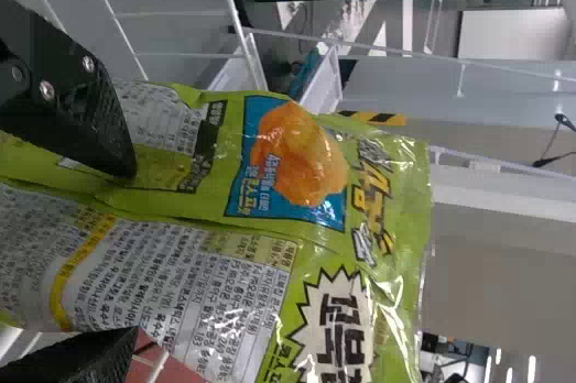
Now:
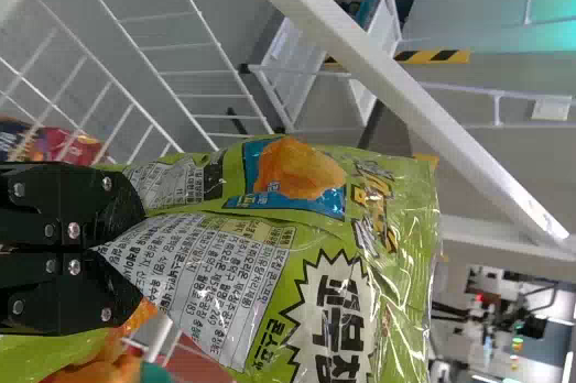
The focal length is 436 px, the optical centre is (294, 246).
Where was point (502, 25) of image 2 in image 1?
[436, 97]
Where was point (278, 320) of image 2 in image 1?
moved
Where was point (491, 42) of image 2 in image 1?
[426, 111]
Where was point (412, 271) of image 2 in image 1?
moved
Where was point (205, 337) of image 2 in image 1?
moved
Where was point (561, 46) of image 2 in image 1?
[488, 121]
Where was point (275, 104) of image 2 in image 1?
hidden
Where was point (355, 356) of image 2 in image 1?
moved
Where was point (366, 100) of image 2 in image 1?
hidden
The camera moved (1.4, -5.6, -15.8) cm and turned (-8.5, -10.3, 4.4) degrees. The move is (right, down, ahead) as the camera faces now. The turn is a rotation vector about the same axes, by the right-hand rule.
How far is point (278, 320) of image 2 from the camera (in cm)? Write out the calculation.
In image 1: it moved, so can't triangulate
Depth by eye ≈ 12.7 cm
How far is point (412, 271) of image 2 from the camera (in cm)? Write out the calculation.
In image 1: it moved, so can't triangulate
Depth by eye ≈ 16.5 cm
